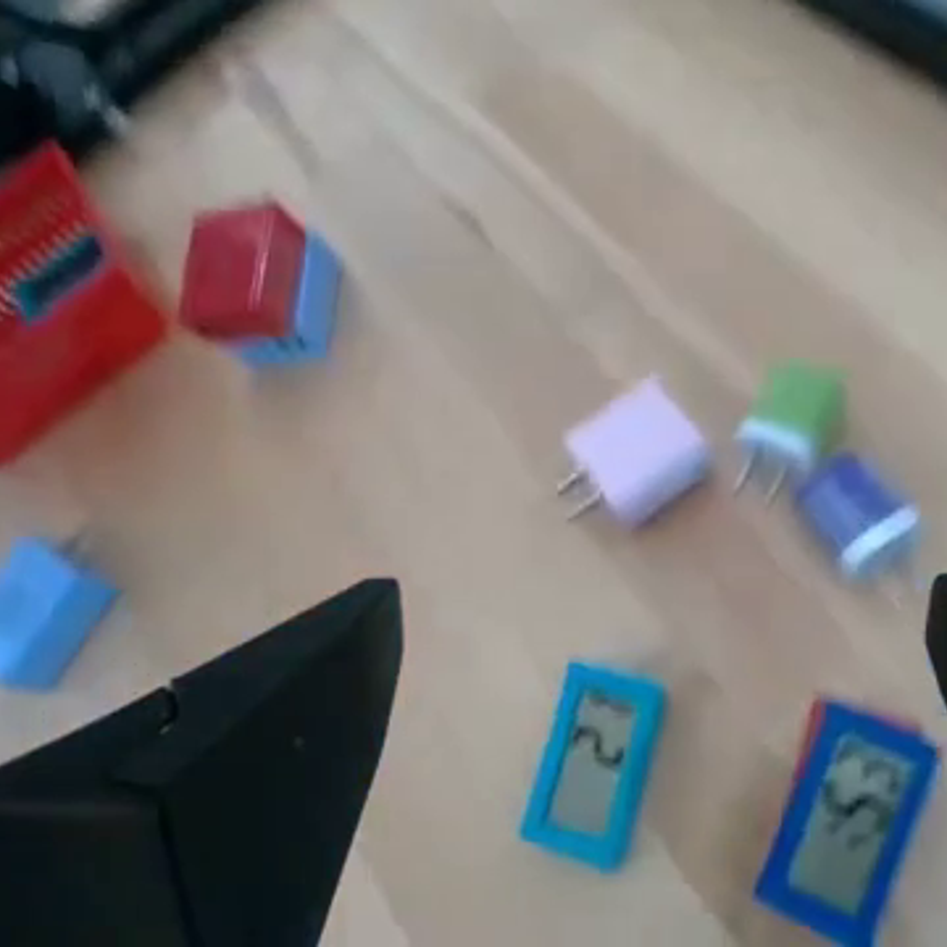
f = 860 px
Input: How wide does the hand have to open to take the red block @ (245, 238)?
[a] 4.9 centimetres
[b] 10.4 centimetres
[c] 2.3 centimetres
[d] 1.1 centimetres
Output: [a]
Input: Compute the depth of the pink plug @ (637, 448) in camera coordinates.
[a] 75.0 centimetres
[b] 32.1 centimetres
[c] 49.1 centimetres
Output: [b]
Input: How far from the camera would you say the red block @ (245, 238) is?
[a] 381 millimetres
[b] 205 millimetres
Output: [a]
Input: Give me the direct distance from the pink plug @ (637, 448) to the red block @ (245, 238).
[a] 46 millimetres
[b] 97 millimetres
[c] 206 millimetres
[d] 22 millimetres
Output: [c]
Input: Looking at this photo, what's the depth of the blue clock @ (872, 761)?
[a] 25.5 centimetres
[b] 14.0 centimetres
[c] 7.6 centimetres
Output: [a]
